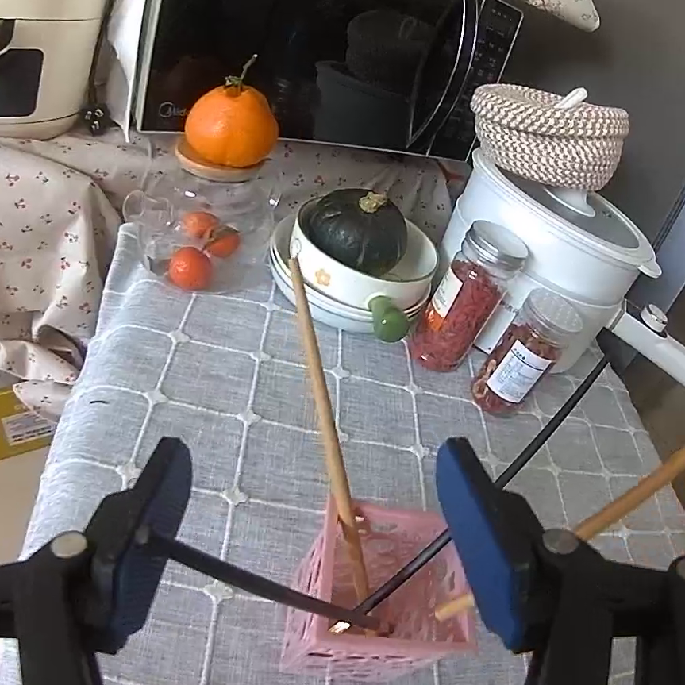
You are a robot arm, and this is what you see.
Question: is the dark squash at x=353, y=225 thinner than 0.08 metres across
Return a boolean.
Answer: False

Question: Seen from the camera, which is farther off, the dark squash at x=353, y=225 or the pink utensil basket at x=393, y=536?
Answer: dark squash

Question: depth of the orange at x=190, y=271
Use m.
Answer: 0.448

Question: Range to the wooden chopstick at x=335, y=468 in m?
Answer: 0.211

